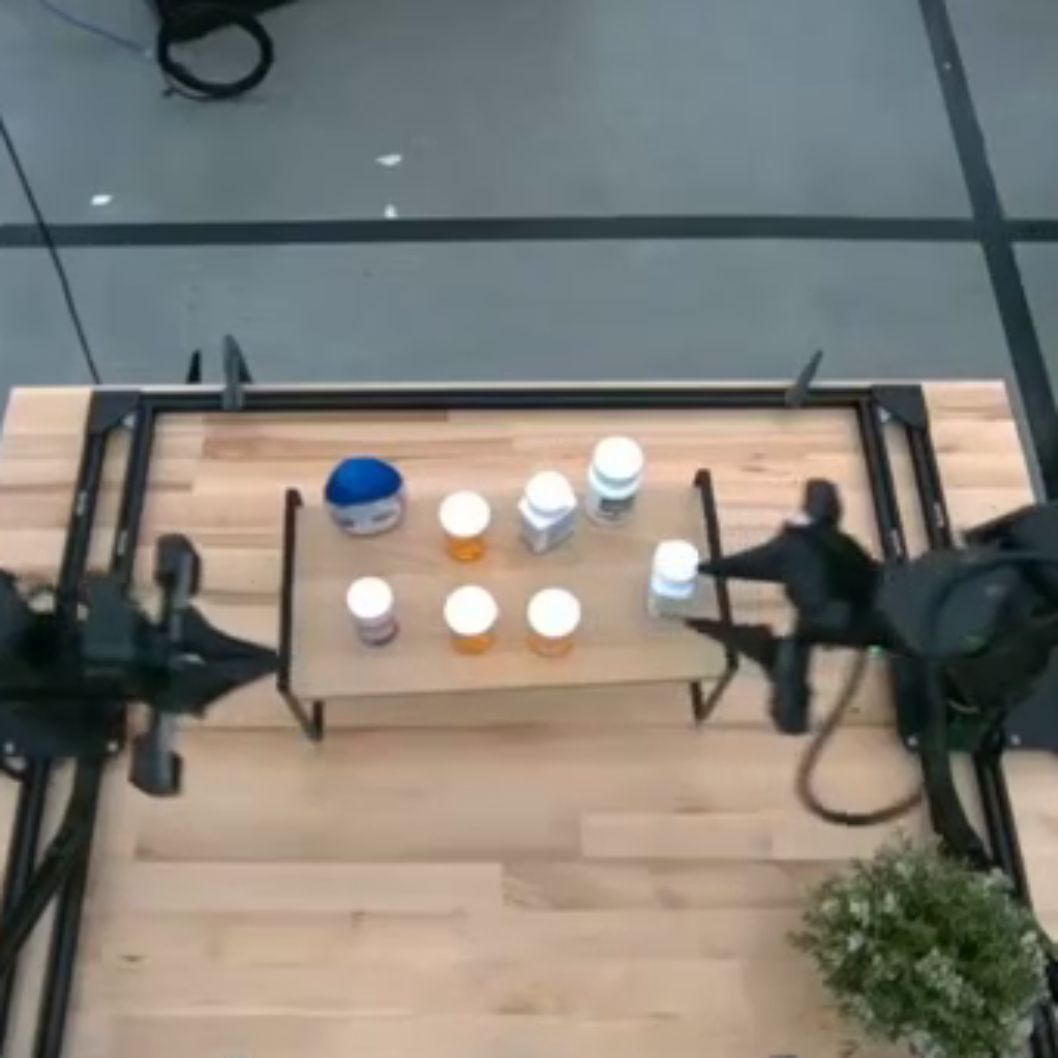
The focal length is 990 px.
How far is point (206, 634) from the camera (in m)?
0.689
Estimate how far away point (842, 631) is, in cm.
61.8
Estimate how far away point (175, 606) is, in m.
0.711
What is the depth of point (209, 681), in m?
0.678
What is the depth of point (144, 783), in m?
0.637
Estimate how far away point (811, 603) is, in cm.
62.4
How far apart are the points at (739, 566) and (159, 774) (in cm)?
43.2
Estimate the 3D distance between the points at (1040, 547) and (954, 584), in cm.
9.2
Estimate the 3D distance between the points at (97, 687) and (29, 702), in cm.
6.3
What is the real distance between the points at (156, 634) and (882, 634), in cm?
50.2
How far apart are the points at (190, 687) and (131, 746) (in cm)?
5.2
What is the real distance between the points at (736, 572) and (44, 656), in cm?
49.9
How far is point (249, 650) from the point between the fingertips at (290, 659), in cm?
2.9
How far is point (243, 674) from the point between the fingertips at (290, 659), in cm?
3.4
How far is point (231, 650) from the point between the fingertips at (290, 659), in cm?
4.1
